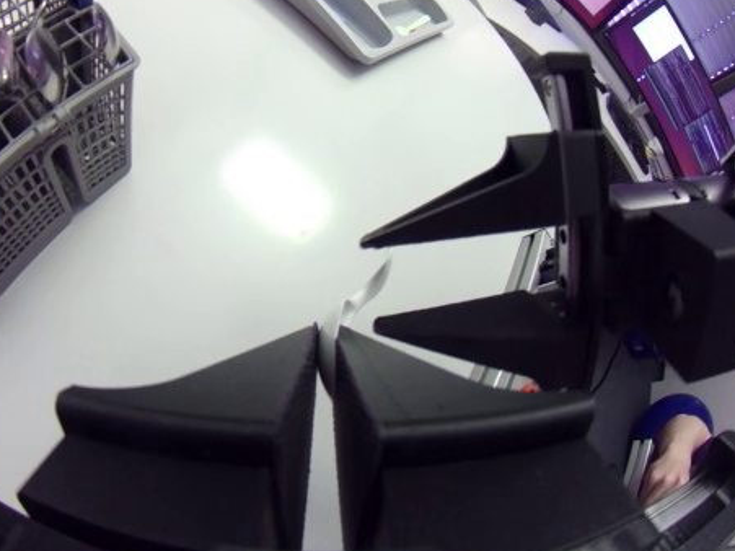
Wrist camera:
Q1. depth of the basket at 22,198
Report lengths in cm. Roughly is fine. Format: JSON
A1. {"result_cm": 13}

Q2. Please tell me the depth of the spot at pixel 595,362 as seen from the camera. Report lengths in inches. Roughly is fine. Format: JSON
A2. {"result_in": 5}

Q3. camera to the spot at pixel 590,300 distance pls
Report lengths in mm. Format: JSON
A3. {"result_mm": 128}

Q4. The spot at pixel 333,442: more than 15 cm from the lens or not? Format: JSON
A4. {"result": true}

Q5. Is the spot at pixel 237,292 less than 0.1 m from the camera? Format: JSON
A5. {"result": false}

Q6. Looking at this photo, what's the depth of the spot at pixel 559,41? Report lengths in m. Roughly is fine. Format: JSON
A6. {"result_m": 1.02}

